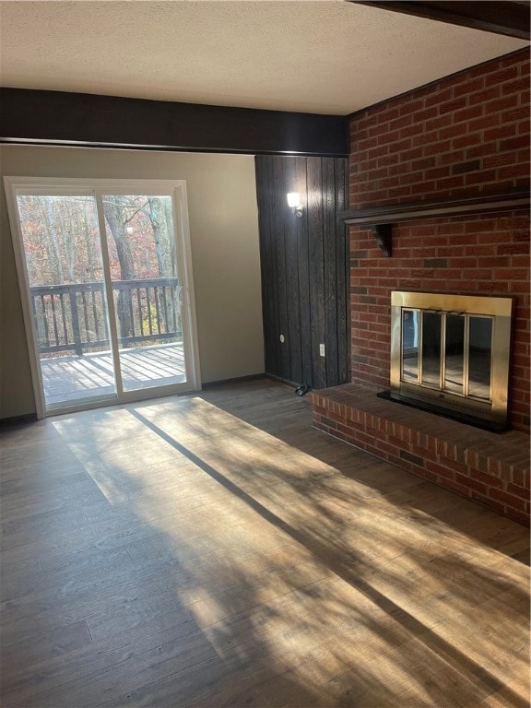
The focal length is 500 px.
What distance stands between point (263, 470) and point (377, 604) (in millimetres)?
1346

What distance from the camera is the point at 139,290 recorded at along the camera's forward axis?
4766mm

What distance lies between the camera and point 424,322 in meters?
3.22

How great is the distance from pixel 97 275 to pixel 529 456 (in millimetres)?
3735

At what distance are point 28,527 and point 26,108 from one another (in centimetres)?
221

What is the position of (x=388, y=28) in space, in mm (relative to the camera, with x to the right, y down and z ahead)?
(511, -1354, 2090)

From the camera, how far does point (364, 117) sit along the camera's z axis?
11.4 ft

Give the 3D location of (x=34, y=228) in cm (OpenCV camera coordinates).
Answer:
(-196, -107, 427)

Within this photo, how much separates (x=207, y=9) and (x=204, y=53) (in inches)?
16.6

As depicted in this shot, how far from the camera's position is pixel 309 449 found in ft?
11.5

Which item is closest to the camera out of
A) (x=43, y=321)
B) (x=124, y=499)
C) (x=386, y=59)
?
(x=386, y=59)

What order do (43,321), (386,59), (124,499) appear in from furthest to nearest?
(43,321)
(124,499)
(386,59)

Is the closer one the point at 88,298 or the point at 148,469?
the point at 148,469

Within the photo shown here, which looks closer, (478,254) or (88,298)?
(478,254)

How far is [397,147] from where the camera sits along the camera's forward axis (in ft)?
10.8

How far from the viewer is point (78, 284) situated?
4.52m

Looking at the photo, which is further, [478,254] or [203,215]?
[203,215]

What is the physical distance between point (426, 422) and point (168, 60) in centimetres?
234

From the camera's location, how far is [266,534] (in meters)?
2.50

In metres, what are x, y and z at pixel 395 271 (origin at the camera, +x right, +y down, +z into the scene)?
(0.88, -0.56, 3.42)

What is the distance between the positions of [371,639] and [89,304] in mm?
3732

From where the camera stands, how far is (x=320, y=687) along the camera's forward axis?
1608 millimetres

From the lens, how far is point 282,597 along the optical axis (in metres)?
2.03
